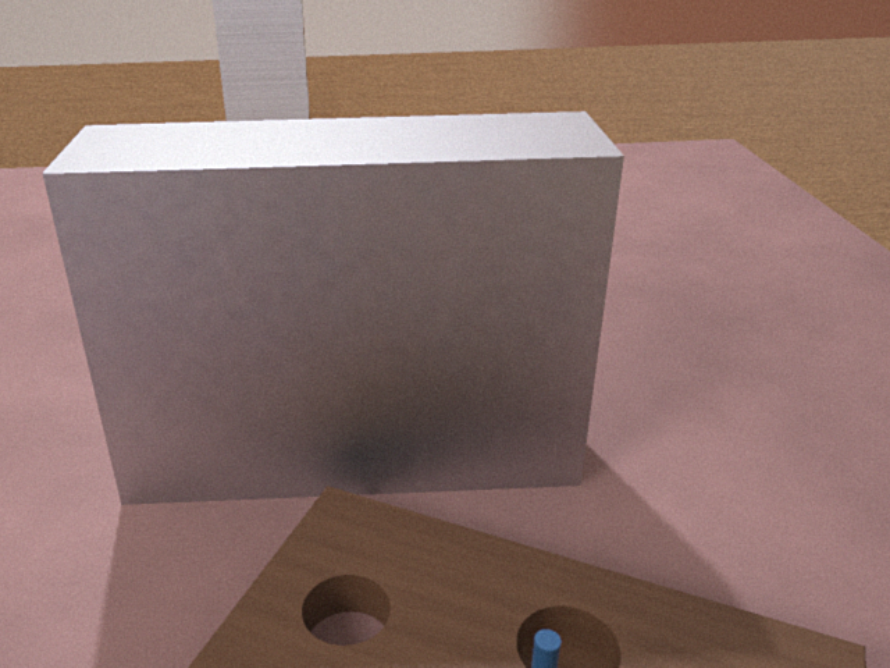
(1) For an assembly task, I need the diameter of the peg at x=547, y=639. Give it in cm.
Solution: 0.5 centimeters
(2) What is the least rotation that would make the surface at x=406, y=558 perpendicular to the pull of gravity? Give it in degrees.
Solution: 0°
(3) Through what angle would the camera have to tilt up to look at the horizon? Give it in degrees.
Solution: 31°
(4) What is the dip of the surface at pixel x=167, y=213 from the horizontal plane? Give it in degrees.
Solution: 90°
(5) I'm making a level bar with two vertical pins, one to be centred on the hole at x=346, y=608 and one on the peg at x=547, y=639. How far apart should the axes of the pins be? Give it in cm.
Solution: 6.0 centimeters
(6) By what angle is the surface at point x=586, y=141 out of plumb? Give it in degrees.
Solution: 90°
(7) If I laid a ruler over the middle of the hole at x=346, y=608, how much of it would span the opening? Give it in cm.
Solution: 2.4 centimeters
